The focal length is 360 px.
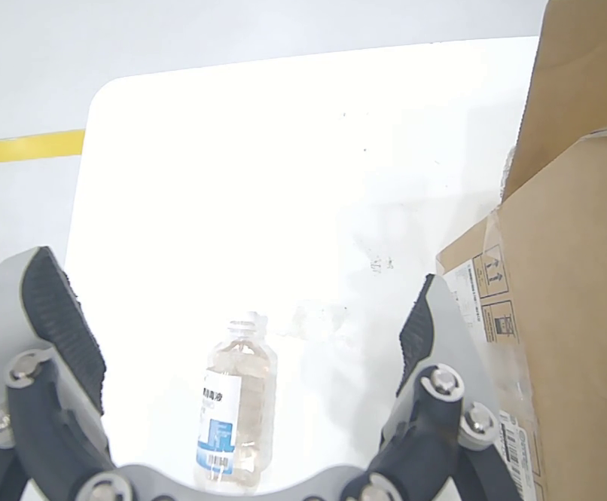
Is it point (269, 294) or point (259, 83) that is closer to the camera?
point (269, 294)

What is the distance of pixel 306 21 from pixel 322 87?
94.1 centimetres

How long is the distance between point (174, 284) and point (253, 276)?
10.0 cm

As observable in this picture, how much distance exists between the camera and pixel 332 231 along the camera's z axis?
43.3 centimetres

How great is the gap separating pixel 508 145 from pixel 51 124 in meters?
1.44

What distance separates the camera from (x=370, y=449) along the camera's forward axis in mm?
380

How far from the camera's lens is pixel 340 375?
0.40 metres

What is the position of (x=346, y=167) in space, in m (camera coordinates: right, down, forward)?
(0.050, -0.099, 0.450)

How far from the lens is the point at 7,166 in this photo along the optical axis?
3.887ft

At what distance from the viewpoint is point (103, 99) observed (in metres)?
0.50

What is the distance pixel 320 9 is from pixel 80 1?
98.3cm

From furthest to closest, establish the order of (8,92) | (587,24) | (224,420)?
(8,92), (224,420), (587,24)

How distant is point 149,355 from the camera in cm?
41.0

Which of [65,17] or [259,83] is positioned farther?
[65,17]

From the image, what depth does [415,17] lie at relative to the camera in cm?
120.9

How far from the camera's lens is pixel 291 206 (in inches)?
17.43

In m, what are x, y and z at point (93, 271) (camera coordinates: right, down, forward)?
(-0.274, 0.027, 0.437)

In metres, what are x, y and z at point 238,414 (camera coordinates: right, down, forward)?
(-0.061, 0.158, 0.336)

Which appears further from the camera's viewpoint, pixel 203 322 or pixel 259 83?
pixel 259 83

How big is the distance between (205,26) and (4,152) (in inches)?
35.37

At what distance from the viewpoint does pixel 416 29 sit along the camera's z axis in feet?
3.93

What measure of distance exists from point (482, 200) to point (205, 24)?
4.090 ft

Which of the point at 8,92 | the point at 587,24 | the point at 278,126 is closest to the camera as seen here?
the point at 587,24
